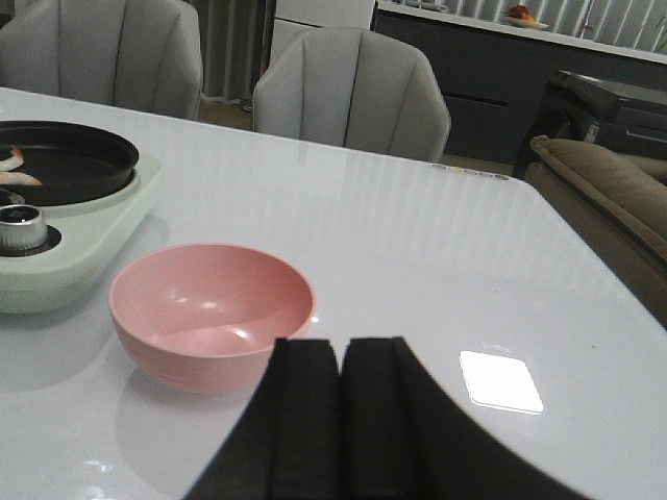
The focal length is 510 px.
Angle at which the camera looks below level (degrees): 28 deg
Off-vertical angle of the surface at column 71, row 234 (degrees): 88 deg
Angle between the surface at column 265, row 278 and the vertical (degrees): 32 deg
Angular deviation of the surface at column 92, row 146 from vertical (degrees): 30 deg
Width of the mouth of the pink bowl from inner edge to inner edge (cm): 13 centimeters
